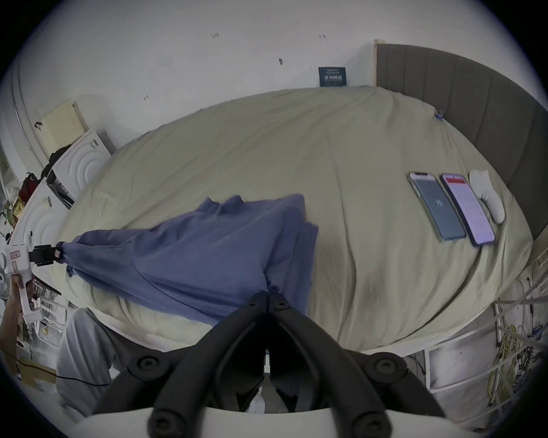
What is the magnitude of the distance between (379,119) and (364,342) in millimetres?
512

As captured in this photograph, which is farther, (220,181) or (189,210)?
(220,181)

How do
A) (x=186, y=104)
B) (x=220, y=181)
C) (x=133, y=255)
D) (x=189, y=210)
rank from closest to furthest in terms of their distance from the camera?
(x=133, y=255)
(x=189, y=210)
(x=220, y=181)
(x=186, y=104)

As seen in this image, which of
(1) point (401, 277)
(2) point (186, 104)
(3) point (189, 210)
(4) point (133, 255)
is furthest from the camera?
(2) point (186, 104)

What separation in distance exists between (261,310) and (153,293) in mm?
171

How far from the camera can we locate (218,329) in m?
0.066

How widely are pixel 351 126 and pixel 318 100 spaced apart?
26.2cm

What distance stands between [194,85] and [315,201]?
1175 millimetres

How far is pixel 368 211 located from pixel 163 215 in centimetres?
34.5

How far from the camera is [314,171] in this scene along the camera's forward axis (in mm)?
278

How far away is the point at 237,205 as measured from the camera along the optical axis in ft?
0.792

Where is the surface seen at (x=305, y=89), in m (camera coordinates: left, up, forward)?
(-0.161, 0.652, 0.699)

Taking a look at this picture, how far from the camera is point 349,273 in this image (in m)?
0.170

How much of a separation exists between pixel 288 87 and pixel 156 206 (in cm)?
103.7

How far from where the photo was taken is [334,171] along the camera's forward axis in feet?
0.886

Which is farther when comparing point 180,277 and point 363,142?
point 363,142

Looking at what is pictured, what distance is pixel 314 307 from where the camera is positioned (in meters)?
0.156

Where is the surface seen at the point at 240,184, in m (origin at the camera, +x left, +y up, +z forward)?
(0.058, 0.060, 0.287)

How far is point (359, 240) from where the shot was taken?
191 millimetres

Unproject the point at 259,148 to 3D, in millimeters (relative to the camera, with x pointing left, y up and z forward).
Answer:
(31, 153, 351)

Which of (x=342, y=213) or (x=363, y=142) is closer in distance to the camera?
(x=342, y=213)

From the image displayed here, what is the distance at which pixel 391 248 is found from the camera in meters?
0.175

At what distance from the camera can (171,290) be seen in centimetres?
16.4
